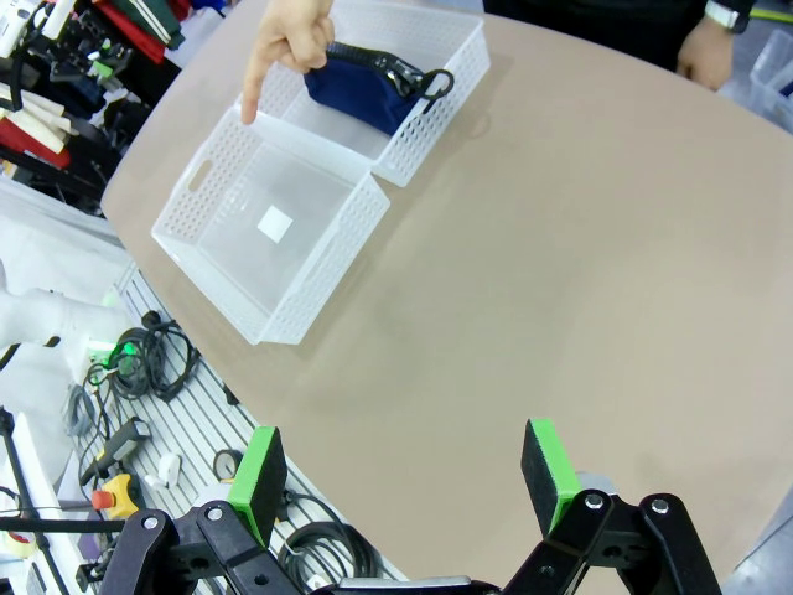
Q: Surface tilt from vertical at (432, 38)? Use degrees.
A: About 10°.
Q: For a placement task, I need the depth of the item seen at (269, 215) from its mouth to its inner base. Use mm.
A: About 71 mm.
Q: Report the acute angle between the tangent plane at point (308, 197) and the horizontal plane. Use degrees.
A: About 1°.
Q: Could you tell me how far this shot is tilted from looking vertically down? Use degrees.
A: About 29°.
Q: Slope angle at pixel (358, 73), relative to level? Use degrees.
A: About 79°.
